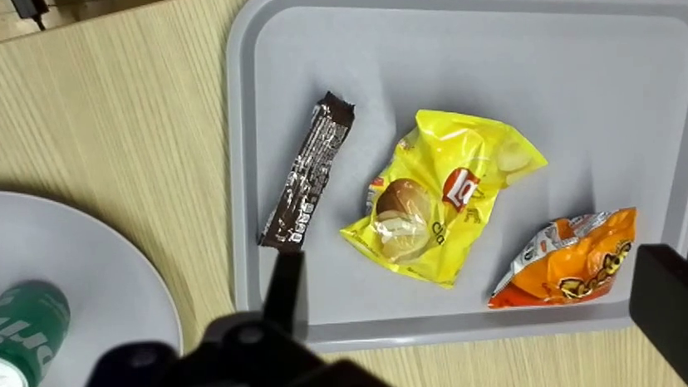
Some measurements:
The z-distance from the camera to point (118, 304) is 492 millimetres.
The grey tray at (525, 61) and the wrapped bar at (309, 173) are 198 millimetres apart.
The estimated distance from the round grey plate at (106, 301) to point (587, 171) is 421 millimetres.
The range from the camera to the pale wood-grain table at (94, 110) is 449 millimetres.
